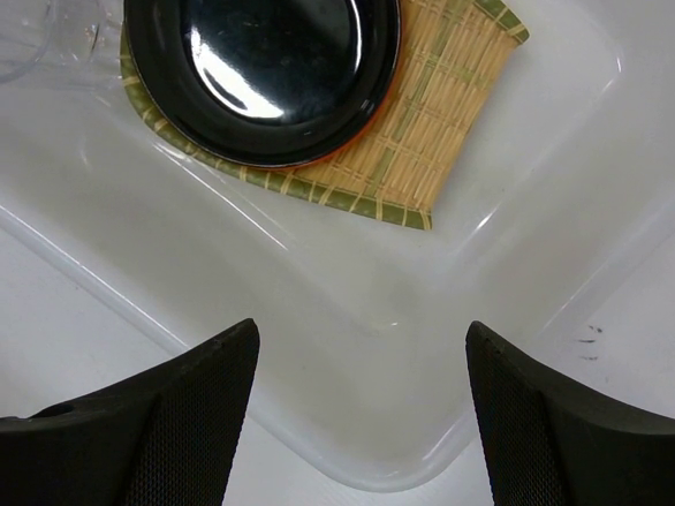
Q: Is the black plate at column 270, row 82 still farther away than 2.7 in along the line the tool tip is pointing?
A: Yes
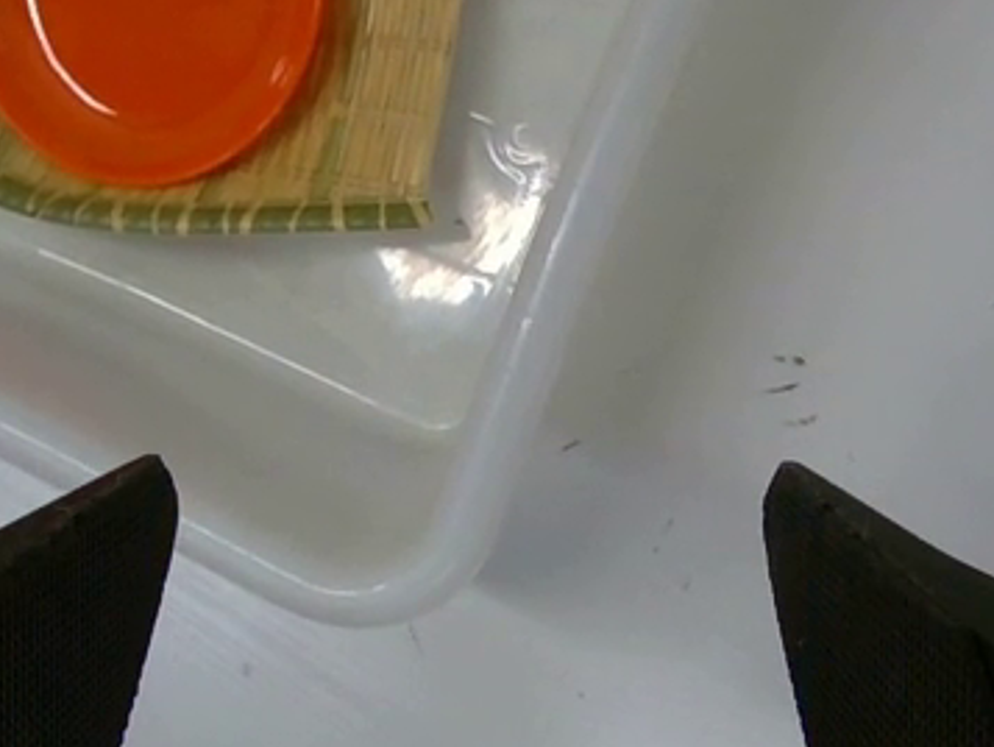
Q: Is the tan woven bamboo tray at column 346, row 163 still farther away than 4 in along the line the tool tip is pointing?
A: Yes
